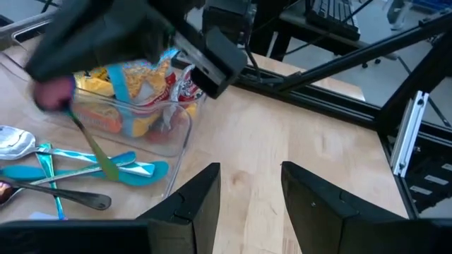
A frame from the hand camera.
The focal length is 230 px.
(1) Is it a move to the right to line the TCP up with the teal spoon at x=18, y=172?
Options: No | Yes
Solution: No
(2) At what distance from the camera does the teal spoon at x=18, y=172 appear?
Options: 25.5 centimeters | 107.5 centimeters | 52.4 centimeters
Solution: 25.5 centimeters
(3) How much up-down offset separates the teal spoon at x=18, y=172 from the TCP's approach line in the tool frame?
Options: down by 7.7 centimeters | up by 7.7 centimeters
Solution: down by 7.7 centimeters
